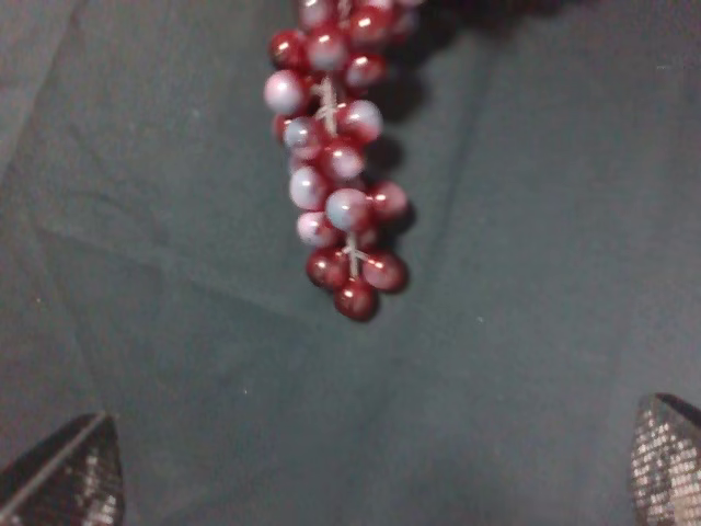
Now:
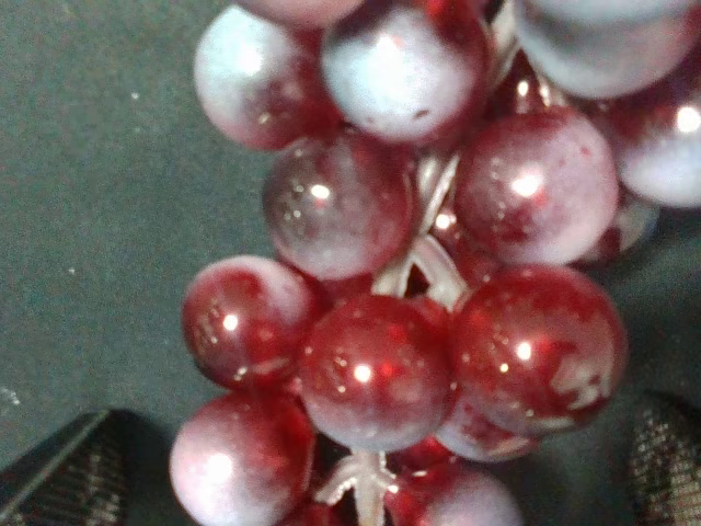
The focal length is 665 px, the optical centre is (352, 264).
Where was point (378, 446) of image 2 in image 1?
[331, 62]
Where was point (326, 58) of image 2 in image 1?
out of view
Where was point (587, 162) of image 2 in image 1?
out of view
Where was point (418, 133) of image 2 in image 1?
out of view
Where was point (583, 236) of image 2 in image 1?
[384, 4]
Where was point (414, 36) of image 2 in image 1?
out of view
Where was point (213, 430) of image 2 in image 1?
[279, 78]
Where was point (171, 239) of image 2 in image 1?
[257, 55]
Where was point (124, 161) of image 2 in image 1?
[242, 26]
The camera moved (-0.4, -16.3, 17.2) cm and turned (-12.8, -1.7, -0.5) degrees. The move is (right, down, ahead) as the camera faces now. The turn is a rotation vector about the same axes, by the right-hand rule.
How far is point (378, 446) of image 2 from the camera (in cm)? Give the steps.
Match in image 1: (331, 62)
Lens distortion: small
Corrected for the turn = (331, 62) rotated by (12.8, 1.7, 0.5) degrees = (352, -115)
Disparity in y = -115 − 446 = -561 px
Pixels from centre = -115 − 264 = -379 px
Depth = (focal length × move down − pixels from centre × move ahead) / disparity = (665 × (-16.3) − (-379) × 17.2) / (-561) = (-10839.5 − (-6518.8)) / (-561) = -4320.7 / (-561) = 7.7 cm
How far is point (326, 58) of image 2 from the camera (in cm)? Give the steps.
Match in image 1: out of view, so can't triangulate
Depth by eye ≈ 7.5 cm
